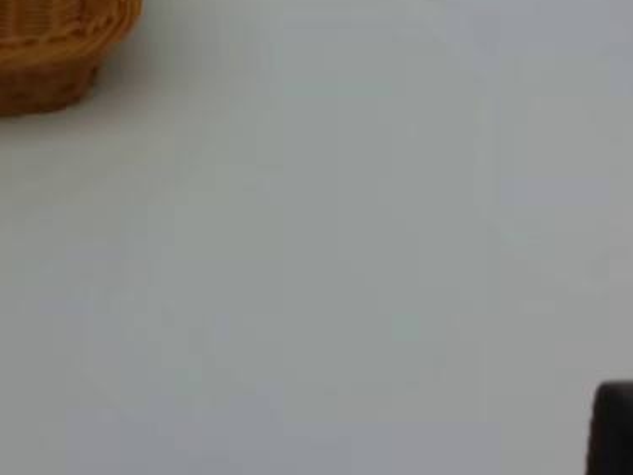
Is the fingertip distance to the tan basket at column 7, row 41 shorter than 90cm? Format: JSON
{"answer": true}
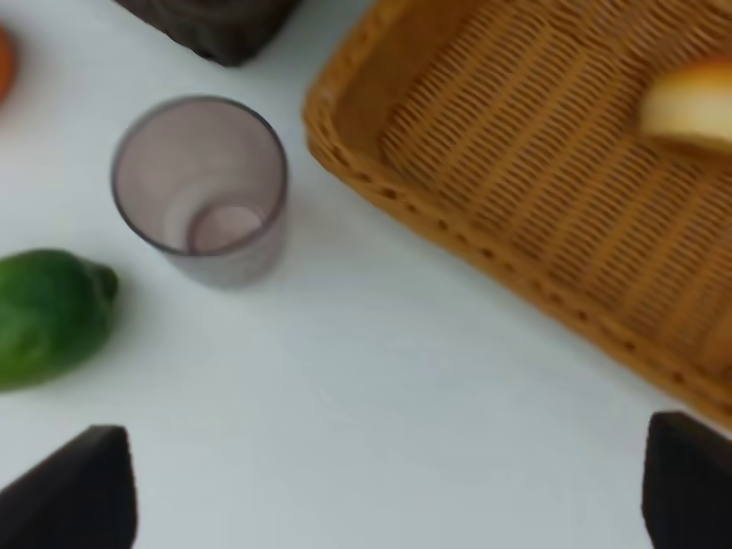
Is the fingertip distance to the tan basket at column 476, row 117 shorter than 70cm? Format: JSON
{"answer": true}
